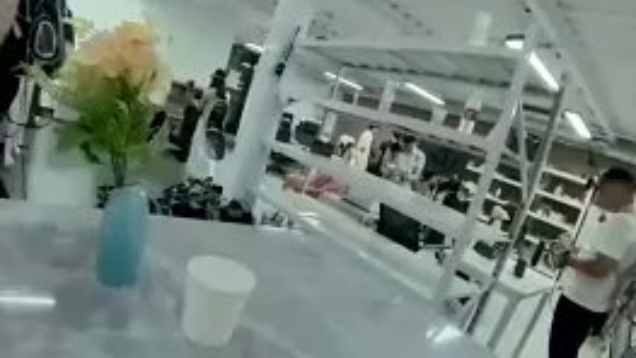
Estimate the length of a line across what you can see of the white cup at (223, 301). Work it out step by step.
True size: about 6.2 cm
Opposite edges: (185, 298), (247, 304)
Size in the image = sqrt((247 - 185)^2 + (304 - 298)^2) = 62 px
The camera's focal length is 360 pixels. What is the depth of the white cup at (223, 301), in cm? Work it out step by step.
Depth = focal length * true size / size in the image = 360 * 6.2 / 62 = 36.0 cm
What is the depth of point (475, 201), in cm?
149.8
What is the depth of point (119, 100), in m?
0.347
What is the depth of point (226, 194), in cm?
309.9
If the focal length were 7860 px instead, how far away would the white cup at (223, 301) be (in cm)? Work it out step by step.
Depth = focal length * true size / size in the image = 7860 * 6.2 / 62 = 786.0 cm
